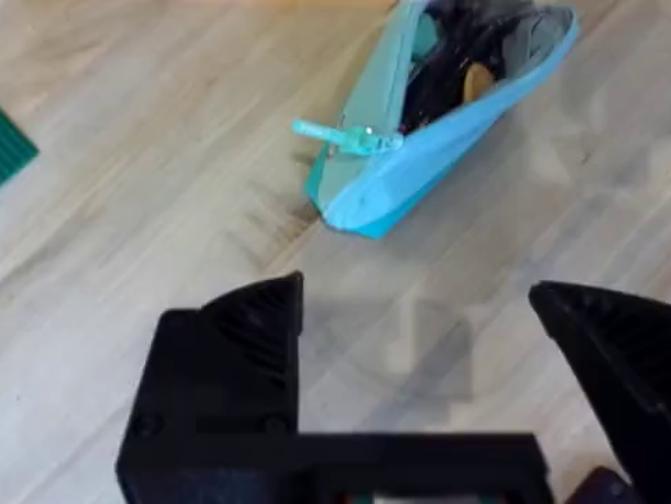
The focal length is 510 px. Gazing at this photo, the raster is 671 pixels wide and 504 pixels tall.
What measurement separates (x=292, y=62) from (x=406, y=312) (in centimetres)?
23.3

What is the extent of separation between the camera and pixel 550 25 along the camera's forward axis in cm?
39.6

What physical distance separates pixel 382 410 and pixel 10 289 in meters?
0.304

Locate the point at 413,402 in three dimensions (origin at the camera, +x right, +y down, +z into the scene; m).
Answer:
(0.060, 0.117, 0.399)

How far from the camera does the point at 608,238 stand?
0.442 m

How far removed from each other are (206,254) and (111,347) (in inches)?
4.02

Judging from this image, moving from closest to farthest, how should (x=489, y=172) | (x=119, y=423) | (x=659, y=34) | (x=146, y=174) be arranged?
(x=119, y=423) → (x=146, y=174) → (x=489, y=172) → (x=659, y=34)

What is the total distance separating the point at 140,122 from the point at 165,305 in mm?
154

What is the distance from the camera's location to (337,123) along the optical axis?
0.433 meters

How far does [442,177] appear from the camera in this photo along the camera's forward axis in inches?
17.07

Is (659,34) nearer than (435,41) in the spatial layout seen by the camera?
No

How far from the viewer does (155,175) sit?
16.11 inches

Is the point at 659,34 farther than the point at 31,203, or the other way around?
the point at 659,34

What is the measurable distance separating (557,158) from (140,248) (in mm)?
356

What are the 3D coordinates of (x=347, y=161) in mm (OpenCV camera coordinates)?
(8, -63, 360)

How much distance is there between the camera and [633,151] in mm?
458

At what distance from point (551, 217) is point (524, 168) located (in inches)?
1.84

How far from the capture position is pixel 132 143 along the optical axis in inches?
16.21

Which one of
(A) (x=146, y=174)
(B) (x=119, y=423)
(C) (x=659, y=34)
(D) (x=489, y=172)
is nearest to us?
(B) (x=119, y=423)

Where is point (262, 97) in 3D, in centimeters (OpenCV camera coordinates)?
(-6.2, -13.1, 43.0)

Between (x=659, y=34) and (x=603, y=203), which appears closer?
(x=603, y=203)

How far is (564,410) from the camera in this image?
0.411m

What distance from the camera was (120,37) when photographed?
0.426m
